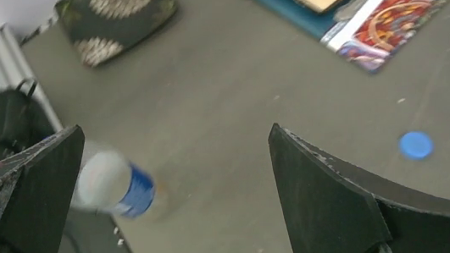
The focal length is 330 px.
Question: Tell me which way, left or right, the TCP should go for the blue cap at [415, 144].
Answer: right

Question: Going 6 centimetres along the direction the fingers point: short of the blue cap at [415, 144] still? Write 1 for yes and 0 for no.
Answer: 1

